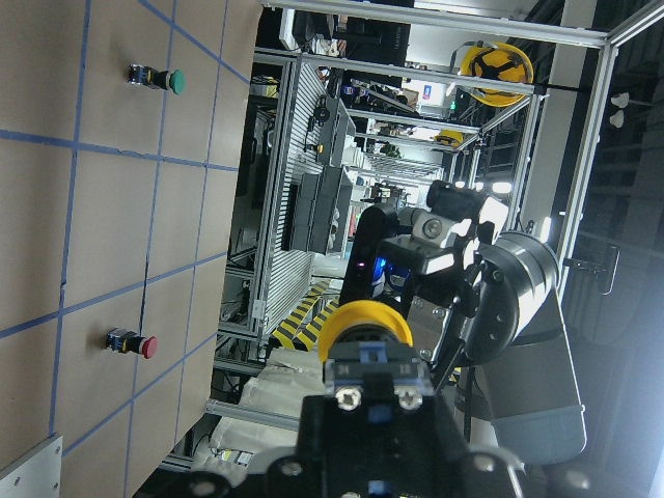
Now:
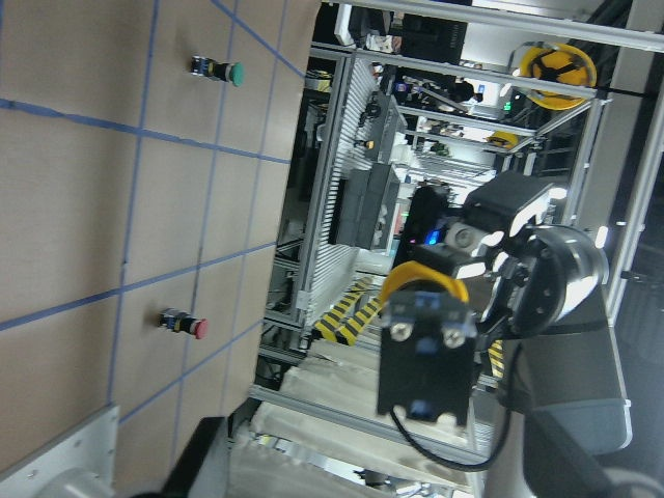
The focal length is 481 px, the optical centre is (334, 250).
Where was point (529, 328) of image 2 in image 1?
moved
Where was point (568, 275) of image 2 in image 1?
moved
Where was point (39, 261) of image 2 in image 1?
out of view
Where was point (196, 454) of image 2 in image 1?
on the gripper
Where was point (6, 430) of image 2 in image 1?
out of view
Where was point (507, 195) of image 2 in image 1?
moved
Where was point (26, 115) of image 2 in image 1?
out of view
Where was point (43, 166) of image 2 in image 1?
out of view
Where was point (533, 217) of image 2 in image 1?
moved
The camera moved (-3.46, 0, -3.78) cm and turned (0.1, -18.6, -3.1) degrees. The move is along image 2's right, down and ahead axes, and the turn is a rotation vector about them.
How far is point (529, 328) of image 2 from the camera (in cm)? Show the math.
In image 1: it moved, so can't triangulate
Depth ≈ 34.9 cm
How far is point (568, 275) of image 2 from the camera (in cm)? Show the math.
In image 1: it moved, so can't triangulate
Depth ≈ 34.4 cm
